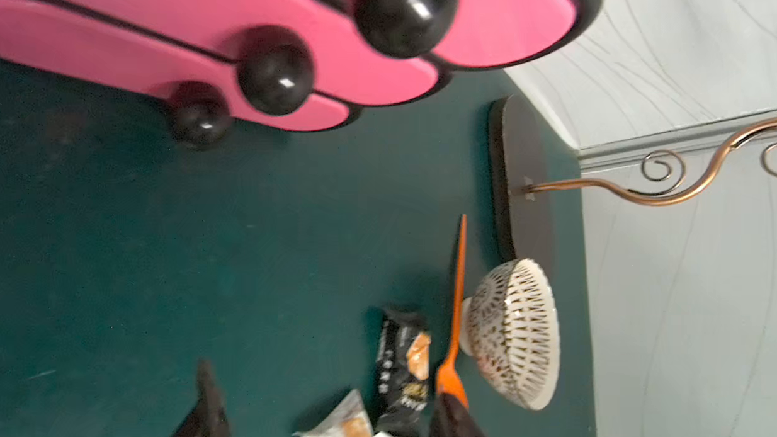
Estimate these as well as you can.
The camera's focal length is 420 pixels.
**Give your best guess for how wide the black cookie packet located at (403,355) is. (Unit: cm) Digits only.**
3.9

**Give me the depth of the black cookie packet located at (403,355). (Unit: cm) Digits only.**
29.5

